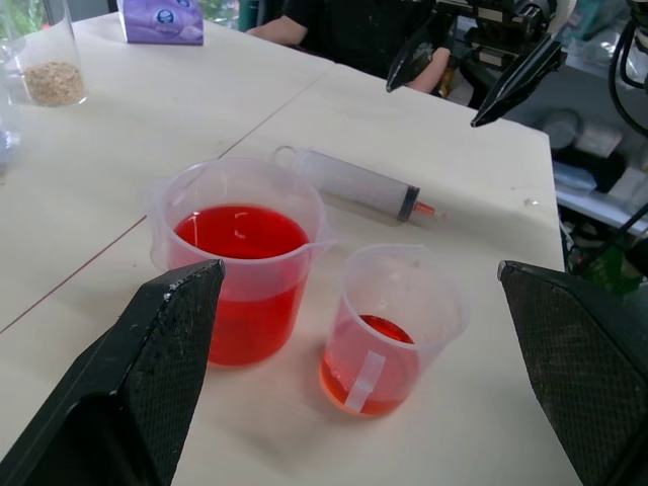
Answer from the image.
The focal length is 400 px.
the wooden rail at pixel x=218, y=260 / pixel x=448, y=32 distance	not found
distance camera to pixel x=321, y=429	230 mm
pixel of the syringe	x=356, y=185
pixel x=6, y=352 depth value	227 mm
